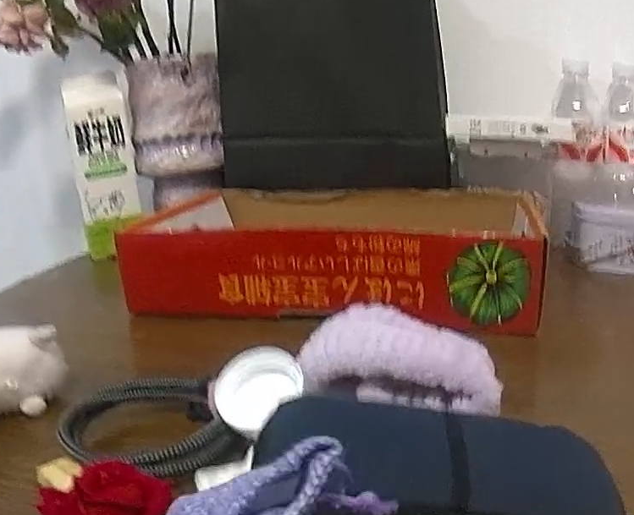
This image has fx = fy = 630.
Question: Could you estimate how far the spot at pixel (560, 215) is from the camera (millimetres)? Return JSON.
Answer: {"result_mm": 692}

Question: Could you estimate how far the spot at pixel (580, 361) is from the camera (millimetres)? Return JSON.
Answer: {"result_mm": 388}

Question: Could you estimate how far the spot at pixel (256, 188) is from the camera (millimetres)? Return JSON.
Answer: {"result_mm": 734}

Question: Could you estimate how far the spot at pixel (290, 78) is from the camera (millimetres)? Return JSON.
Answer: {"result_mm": 698}

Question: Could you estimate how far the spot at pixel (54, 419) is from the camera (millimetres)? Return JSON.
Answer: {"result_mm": 325}

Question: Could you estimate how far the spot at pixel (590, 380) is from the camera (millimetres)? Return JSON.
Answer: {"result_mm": 360}

